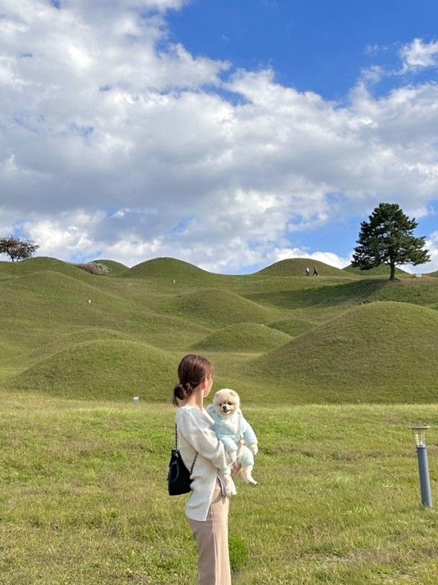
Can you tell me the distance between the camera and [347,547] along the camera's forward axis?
29.6ft

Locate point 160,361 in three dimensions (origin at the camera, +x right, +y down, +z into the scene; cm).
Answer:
(-394, 466, 4169)

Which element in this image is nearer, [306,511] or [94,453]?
[306,511]

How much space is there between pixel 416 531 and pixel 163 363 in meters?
32.3

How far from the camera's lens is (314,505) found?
1167cm

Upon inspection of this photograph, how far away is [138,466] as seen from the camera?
1554cm

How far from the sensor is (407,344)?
151 feet

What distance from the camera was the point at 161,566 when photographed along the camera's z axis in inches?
341

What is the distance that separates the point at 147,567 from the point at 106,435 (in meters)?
9.75

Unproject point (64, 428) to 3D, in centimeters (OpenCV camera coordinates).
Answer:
(-457, 404, 1833)

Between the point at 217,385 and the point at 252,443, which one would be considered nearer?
the point at 252,443

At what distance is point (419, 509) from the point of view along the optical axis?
1116 centimetres

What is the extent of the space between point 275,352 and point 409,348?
10.5m

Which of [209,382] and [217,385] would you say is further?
[217,385]

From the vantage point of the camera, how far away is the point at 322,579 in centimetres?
774

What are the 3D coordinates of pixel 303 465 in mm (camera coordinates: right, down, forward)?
(2199, 4546, 16188)

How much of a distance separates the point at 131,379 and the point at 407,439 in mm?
21316

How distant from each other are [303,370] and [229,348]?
759 inches

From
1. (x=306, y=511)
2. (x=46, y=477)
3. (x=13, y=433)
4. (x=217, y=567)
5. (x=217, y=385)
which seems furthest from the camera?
(x=217, y=385)

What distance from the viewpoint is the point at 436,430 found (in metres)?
21.2

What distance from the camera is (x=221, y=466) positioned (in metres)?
5.19

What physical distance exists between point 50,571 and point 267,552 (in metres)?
3.06

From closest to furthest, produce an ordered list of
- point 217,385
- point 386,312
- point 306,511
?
point 306,511, point 217,385, point 386,312
